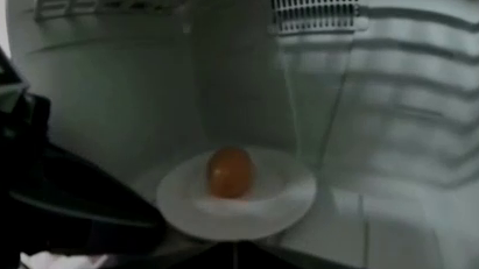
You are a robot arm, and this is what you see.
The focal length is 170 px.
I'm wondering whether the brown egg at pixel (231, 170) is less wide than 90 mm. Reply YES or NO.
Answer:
YES.
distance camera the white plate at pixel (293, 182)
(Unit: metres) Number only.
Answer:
0.150
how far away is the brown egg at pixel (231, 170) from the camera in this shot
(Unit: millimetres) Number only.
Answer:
145
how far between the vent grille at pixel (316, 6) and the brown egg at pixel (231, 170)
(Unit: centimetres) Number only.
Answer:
17.5
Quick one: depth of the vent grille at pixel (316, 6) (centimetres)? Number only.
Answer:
12.7
